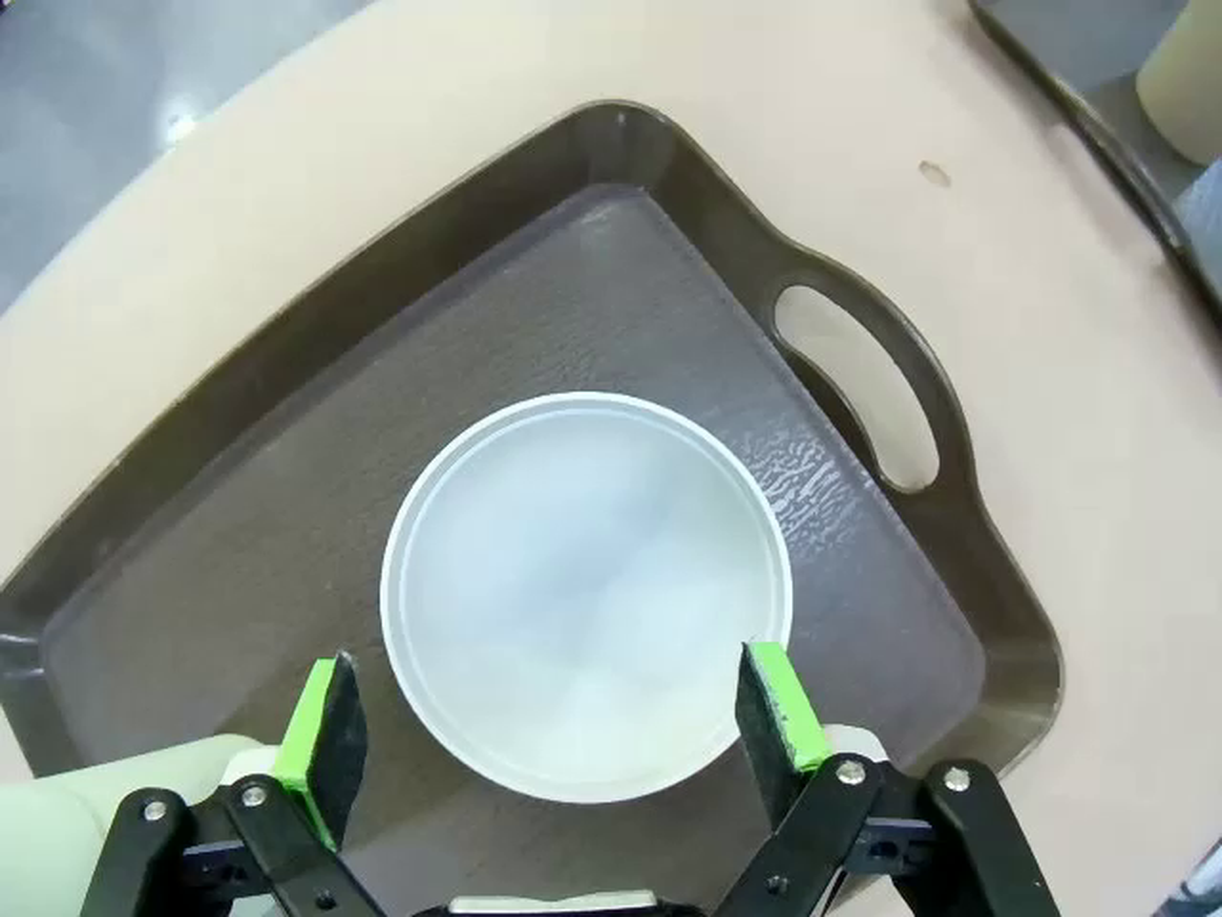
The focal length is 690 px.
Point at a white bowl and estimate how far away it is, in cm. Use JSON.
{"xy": [587, 558], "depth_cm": 22.7}
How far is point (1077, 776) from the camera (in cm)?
22.2
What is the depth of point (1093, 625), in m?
0.230
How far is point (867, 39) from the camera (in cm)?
26.7
